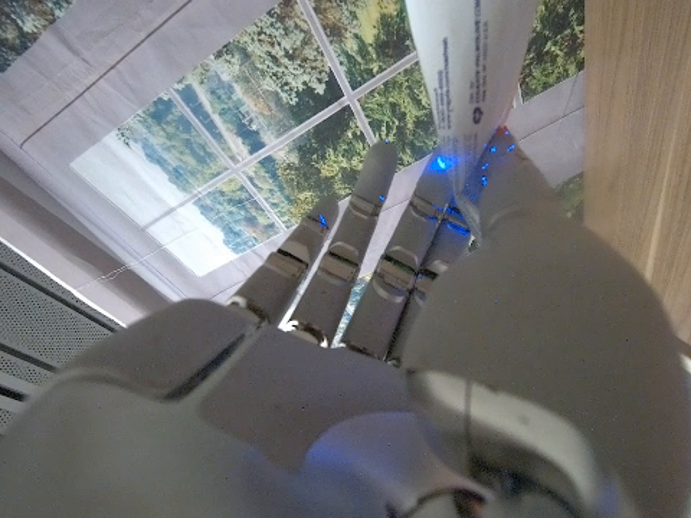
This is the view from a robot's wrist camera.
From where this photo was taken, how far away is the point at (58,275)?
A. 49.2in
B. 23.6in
B
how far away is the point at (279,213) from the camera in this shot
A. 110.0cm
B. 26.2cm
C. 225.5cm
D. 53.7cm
D
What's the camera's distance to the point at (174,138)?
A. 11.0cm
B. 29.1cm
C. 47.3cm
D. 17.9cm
C
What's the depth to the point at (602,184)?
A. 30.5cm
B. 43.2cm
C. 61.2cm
B
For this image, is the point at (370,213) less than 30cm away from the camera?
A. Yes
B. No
A
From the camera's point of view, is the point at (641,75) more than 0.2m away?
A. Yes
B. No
A
